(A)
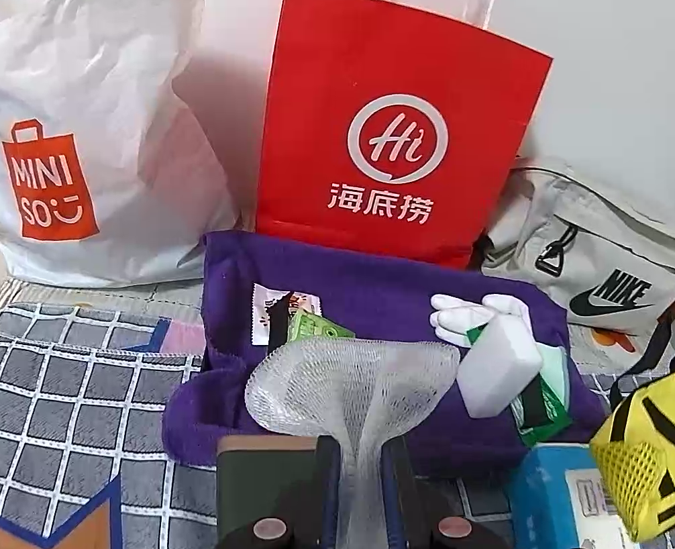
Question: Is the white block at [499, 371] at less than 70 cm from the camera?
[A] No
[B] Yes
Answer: [B]

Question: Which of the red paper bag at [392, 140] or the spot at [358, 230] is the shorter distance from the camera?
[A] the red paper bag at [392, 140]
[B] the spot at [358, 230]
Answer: [A]

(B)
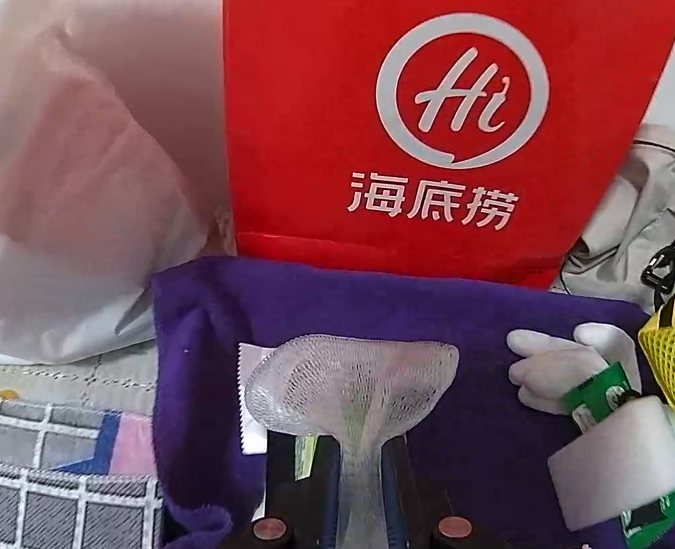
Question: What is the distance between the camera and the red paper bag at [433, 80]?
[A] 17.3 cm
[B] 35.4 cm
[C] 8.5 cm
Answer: [A]

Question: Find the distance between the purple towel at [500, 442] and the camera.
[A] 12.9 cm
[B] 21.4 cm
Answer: [B]

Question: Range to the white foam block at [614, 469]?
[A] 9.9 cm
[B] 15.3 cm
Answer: [B]

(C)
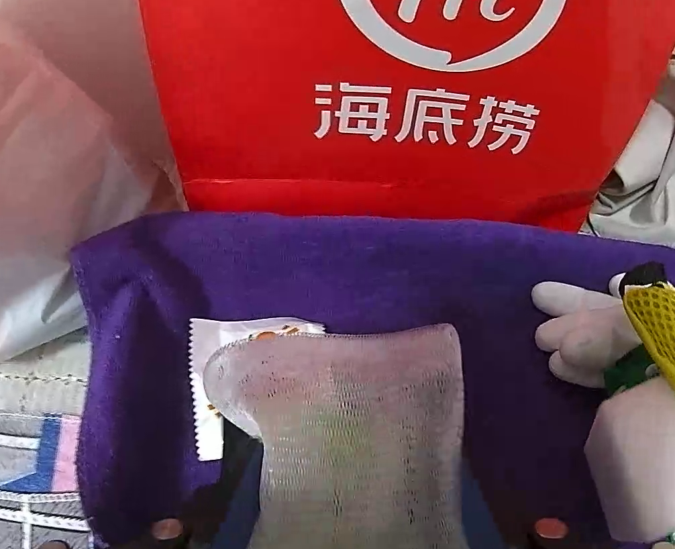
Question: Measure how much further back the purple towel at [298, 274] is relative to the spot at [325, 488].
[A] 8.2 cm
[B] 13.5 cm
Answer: [A]

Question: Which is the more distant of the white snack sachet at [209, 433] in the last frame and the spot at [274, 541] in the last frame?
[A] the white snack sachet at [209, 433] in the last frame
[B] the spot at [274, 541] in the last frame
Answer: [A]

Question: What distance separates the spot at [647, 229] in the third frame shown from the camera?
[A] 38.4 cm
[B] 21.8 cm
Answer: [B]

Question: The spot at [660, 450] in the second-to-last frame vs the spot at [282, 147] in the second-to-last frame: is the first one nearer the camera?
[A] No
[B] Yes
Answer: [B]

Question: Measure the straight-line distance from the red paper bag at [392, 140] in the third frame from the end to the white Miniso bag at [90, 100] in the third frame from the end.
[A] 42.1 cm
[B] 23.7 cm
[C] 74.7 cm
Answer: [B]

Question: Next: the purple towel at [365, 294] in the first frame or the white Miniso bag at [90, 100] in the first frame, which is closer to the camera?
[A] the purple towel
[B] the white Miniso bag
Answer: [B]

